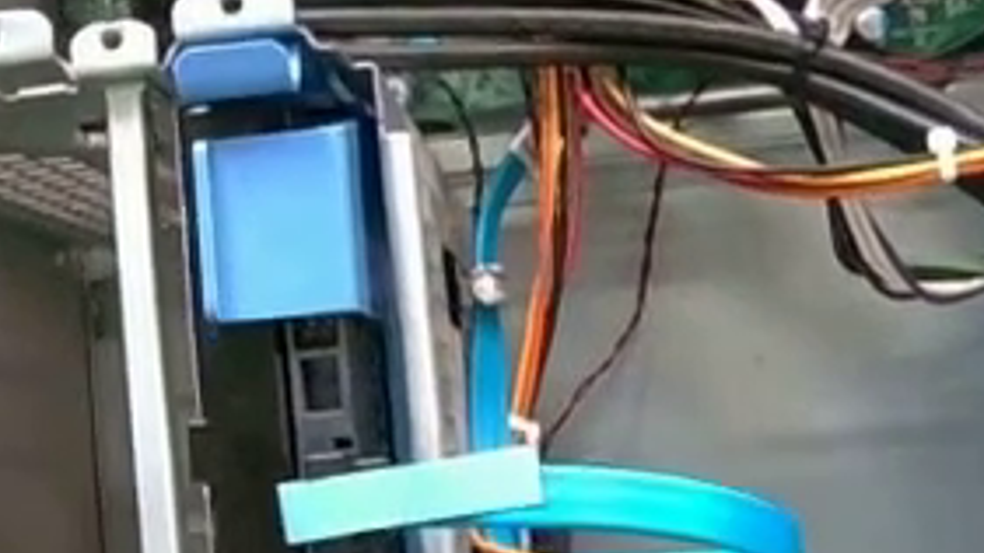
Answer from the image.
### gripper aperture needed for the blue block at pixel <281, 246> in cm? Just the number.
2

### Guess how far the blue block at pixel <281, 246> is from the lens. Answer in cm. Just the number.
19

